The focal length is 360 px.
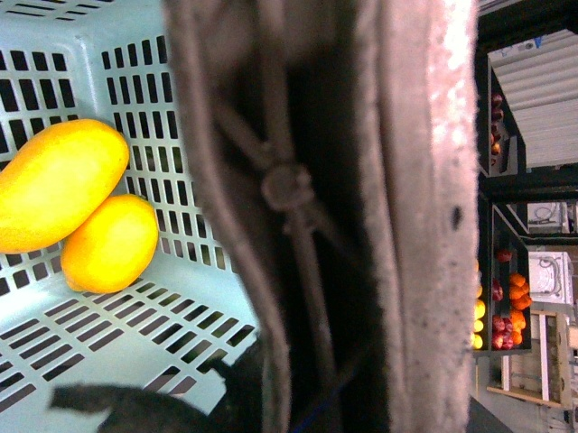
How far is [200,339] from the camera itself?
24.6 centimetres

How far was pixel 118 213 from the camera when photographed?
10.81 inches

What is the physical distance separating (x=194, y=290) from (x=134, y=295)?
0.046 m

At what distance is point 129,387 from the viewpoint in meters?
0.091

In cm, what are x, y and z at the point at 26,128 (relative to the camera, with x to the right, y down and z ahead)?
(-18.8, -6.7, 25.6)

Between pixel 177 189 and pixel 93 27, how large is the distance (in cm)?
13.0

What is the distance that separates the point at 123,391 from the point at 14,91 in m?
0.257

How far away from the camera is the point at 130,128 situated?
11.14 inches

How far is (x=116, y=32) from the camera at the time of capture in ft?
0.846

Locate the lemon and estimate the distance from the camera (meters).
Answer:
[110,244], 0.268 meters

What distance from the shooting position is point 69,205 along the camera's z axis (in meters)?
0.238

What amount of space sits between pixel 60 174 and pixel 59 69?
0.307ft

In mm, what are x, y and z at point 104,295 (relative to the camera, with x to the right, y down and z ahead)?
(-147, 59, 286)

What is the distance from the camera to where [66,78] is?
0.270 metres

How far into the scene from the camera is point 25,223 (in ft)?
0.730

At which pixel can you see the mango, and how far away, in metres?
(54, 186), 0.228 metres
